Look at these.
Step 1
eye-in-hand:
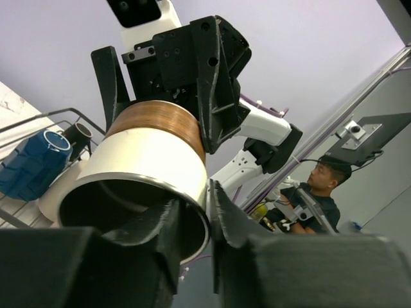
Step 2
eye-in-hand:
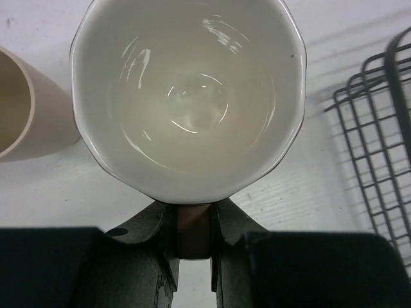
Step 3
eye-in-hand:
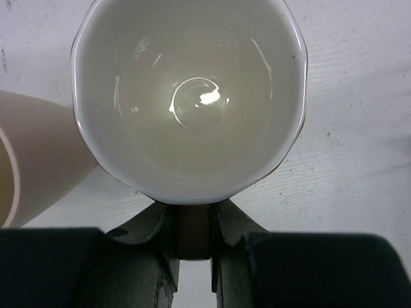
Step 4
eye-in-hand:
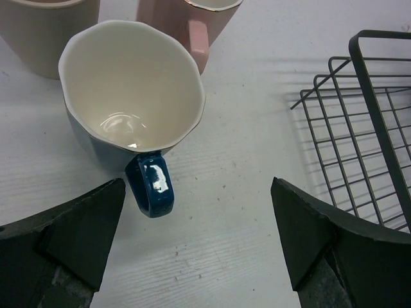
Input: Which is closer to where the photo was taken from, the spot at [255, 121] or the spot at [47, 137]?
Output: The spot at [47, 137]
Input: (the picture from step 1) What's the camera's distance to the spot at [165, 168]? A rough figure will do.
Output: 124 mm
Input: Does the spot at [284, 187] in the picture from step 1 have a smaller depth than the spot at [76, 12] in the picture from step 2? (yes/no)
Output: No
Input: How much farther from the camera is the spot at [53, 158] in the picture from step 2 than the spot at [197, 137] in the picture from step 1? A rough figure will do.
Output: 82 mm
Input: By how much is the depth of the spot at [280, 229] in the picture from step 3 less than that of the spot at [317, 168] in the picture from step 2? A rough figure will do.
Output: 61 mm
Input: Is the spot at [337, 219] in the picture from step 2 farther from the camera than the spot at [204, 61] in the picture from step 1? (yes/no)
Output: Yes
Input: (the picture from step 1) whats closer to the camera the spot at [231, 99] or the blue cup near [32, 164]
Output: The spot at [231, 99]
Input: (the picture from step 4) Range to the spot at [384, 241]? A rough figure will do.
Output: 60 mm
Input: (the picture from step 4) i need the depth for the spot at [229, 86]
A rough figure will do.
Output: 310 mm
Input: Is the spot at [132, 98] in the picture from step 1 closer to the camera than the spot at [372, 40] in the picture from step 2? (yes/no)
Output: No
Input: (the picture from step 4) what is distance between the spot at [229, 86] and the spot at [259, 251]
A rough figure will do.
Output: 196 mm
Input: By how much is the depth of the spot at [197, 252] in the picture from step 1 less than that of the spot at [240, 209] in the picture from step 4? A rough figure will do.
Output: 131 mm
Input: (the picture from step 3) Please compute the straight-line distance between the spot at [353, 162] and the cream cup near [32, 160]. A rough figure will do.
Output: 212 mm
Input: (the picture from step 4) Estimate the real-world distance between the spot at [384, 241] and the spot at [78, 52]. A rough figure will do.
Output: 160 mm
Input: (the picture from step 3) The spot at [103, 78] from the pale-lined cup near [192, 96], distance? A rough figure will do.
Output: 37 mm
